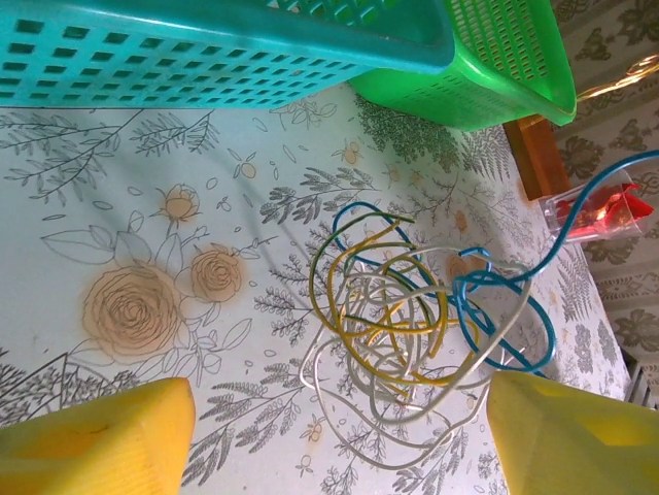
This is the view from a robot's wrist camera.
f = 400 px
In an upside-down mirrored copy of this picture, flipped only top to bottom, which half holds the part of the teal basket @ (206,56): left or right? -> left
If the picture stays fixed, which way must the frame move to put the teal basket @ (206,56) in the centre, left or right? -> left
